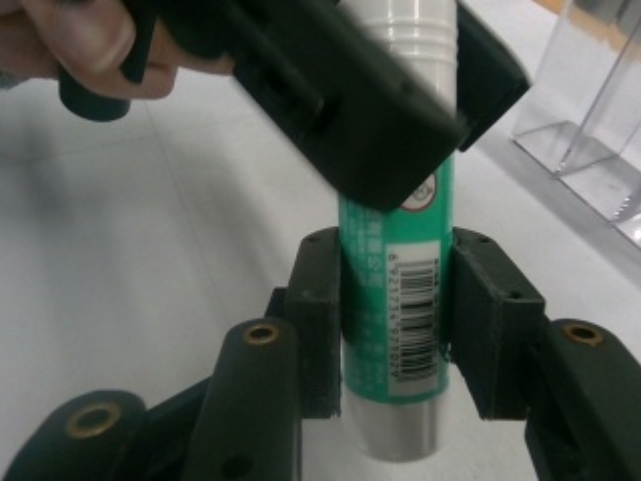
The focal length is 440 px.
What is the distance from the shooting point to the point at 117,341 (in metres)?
0.17

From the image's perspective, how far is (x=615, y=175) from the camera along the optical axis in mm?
214

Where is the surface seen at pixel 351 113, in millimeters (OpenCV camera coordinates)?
(6, -23, 78)

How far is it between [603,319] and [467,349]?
140mm

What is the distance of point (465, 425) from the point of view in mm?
154

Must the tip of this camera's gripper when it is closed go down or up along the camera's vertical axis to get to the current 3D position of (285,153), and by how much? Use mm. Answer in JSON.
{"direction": "up", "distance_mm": 57}

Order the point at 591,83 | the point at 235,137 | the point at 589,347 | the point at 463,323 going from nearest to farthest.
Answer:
the point at 589,347 < the point at 463,323 < the point at 591,83 < the point at 235,137

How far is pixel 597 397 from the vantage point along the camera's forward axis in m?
0.05

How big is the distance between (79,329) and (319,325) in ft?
0.47

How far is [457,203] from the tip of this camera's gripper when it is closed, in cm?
13.4

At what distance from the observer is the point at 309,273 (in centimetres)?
8.1

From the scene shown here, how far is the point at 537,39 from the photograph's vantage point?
0.37 metres

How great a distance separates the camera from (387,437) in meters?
0.10

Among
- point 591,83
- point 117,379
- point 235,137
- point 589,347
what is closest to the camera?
point 589,347

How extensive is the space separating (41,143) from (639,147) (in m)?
0.31

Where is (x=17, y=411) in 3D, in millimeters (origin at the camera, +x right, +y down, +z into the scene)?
(-104, 59, 158)

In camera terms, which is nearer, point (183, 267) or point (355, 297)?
point (355, 297)

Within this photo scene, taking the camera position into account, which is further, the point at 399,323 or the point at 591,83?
the point at 591,83

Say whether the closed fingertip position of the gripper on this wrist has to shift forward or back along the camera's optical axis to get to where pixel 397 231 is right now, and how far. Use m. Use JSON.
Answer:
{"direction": "back", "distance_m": 0.026}

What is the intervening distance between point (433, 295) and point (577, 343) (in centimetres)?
2.9

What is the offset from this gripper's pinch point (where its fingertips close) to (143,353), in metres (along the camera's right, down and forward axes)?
(-0.085, 0.037, 0.061)

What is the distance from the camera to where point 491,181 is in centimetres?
24.3

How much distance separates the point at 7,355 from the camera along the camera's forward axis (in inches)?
6.74

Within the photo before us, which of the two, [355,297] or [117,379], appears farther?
[117,379]

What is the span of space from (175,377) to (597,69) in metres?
0.25

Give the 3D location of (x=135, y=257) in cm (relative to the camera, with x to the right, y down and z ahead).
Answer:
(-8.3, 0.8, 20.3)

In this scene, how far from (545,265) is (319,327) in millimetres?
171
